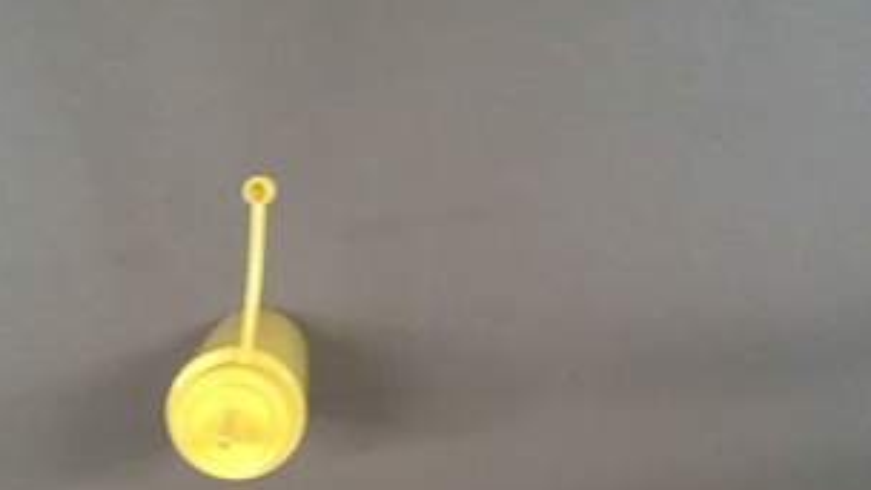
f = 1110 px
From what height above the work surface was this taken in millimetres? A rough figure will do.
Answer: 520
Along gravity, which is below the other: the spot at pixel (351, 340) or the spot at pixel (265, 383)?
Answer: spot at pixel (351, 340)
